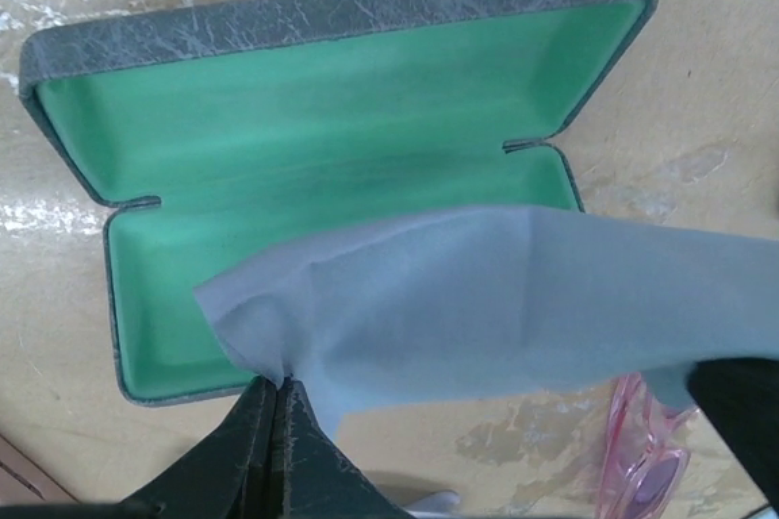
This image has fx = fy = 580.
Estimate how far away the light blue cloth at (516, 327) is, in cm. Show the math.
Physical size ~ 4.5 cm
Edges: (507, 207), (522, 393)
Size in pixels = sqrt((522 - 507)**2 + (393 - 207)**2) = 187 px
Distance = focal length * physical size / size in pixels = 580 * 4.5 / 187 = 14.0 cm
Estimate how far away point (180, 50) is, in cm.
13.5
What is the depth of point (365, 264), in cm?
13.1
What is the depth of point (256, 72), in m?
0.164
